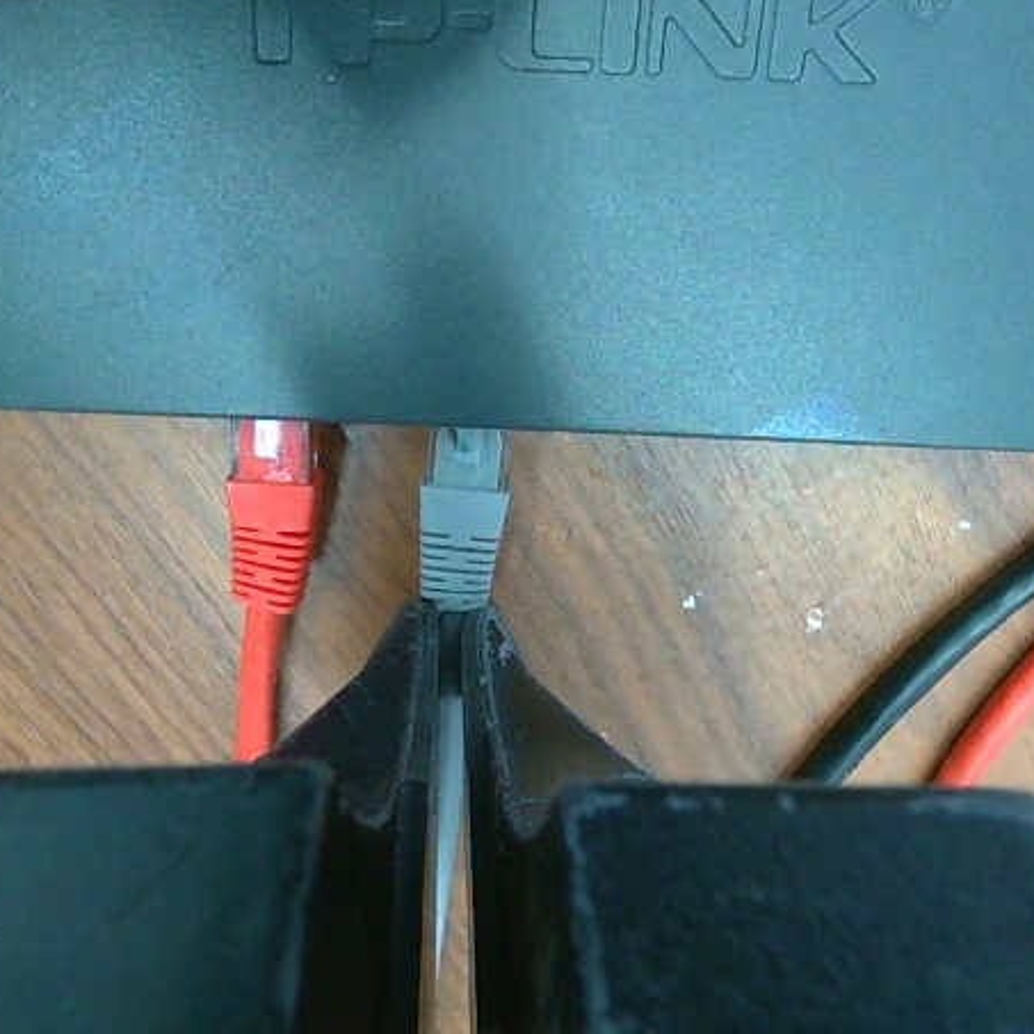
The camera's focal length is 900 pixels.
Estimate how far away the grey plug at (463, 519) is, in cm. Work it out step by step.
Real size ≈ 1.2 cm
Edges: (421, 519), (505, 519)
Size in pixels = 505 − 421 = 84 px
Distance from the camera = focal length × real size / size in pixels = 900 × 1.2 / 84 = 12.9 cm
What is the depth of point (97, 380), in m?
0.116
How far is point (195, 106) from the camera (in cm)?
10.6
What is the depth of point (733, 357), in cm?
11.4
